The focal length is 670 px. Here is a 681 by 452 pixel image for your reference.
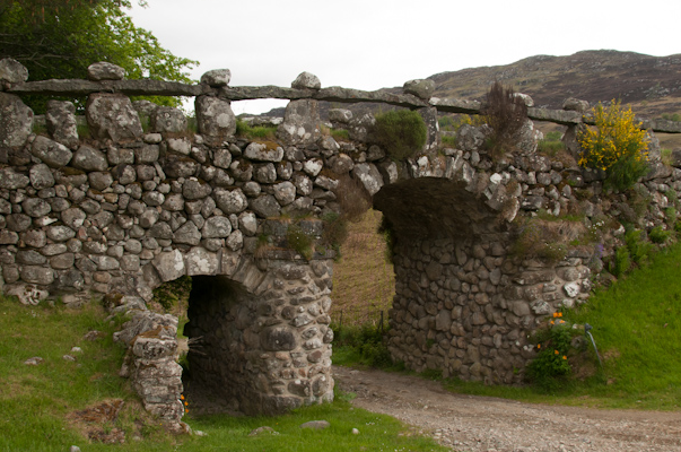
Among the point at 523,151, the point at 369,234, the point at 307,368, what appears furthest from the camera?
the point at 369,234

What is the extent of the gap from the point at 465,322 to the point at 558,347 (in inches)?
74.2

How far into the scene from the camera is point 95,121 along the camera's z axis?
8198 mm

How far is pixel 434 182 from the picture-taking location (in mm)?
10854

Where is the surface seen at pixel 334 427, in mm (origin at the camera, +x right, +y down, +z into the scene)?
(-69, 2422, 7999)

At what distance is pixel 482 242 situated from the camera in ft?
38.9

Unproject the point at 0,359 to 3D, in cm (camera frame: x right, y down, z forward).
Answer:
(-343, 135, 667)

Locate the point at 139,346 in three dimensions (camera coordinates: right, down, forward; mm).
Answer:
(-2070, 1239, 6837)

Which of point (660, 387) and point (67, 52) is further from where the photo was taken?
point (67, 52)

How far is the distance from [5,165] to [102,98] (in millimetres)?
1395

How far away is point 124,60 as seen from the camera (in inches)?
632

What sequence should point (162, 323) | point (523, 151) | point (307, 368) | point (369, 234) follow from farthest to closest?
point (369, 234), point (523, 151), point (307, 368), point (162, 323)

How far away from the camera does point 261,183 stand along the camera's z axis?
9.22m

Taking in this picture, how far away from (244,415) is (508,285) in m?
5.00

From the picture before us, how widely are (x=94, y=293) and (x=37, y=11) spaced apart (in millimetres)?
3988

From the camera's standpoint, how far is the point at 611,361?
1039 cm

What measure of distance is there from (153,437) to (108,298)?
2.24m

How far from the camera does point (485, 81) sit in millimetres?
57248

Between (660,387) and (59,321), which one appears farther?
(660,387)

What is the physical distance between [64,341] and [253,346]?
2.86 m

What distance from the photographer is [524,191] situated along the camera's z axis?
11444mm

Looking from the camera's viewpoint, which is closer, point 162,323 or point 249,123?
point 162,323

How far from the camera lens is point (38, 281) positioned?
786 centimetres
